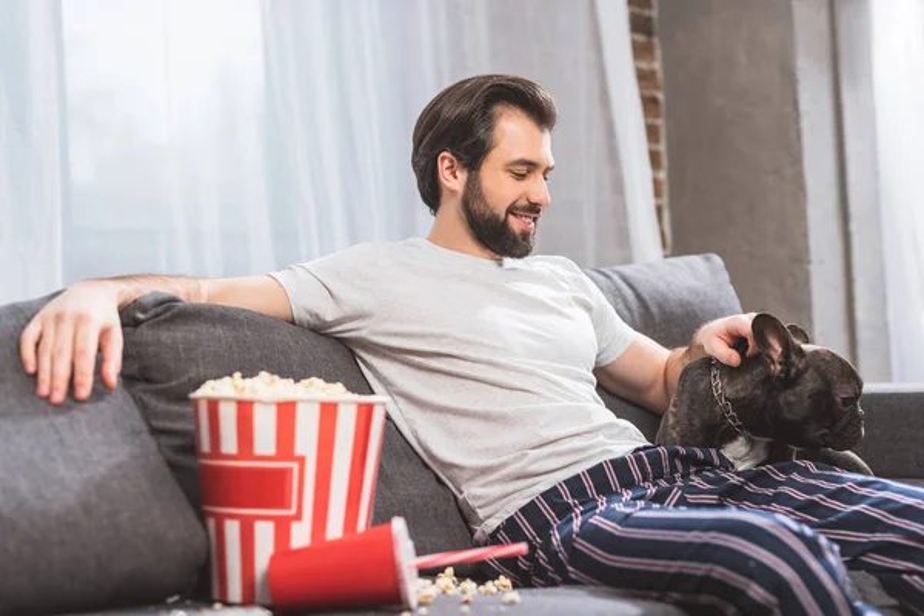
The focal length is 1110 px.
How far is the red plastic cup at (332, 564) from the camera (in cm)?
139.5
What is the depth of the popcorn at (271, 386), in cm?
146.8
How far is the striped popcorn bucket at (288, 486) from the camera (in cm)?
145.2
